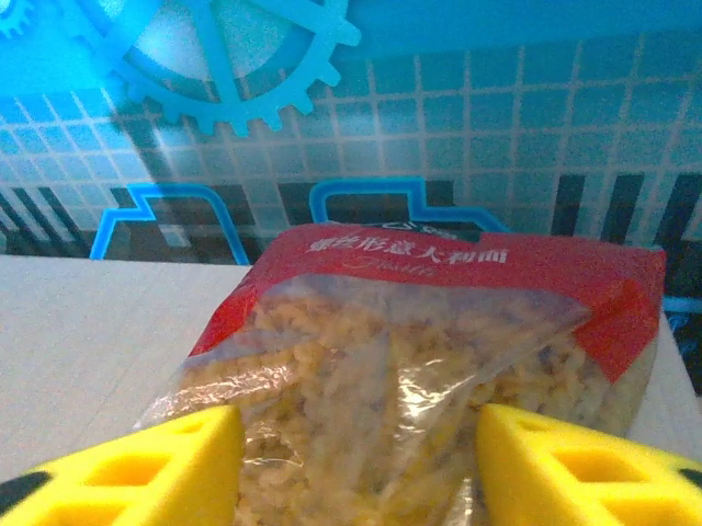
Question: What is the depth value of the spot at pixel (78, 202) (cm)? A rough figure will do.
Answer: 52

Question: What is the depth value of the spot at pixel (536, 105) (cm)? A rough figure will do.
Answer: 33

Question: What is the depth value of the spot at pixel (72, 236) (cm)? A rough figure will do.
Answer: 57

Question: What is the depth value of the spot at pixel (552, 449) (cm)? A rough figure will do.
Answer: 7

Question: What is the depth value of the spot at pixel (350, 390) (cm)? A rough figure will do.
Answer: 12

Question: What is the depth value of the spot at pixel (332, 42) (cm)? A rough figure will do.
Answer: 33

